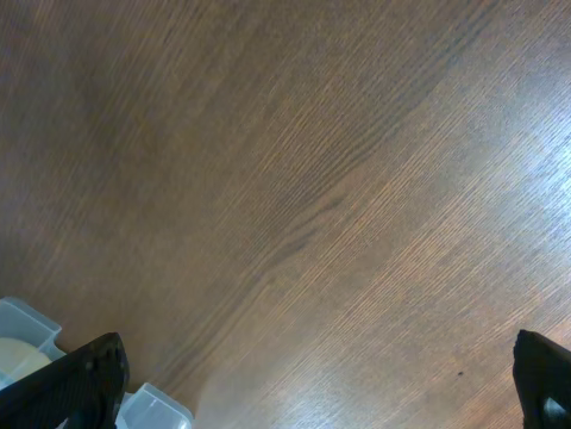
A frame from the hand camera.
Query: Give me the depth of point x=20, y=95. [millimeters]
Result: 344 mm
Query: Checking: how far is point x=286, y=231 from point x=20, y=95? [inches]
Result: 10.1 in
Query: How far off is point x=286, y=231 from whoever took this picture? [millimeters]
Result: 335 mm
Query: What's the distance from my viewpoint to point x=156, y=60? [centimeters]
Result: 31.2 cm
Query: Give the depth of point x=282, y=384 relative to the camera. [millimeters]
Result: 386 mm
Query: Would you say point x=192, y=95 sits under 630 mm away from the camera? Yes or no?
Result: yes
